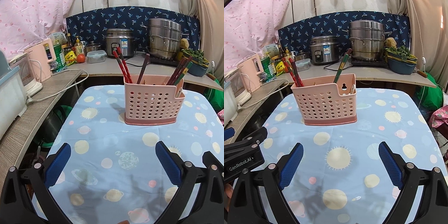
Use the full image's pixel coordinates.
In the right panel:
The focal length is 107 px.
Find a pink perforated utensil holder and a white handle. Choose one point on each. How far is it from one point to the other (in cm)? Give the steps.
Pink perforated utensil holder: pixel (326, 107), depth ≈ 30.6 cm
White handle: pixel (352, 89), depth ≈ 31.3 cm
Offset in the image plane ≈ 9.3 cm
Depth offset = 31.3 - 30.6 = 0.7 cm
Total distance = √(offset in the image plane² + depth offset²) = √(9.3² + 0.7²) = 9.3 cm
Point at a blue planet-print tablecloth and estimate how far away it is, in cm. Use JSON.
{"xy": [374, 124], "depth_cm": 33.2}
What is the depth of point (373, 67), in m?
0.709
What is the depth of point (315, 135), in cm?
32.2
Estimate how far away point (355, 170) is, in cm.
22.9
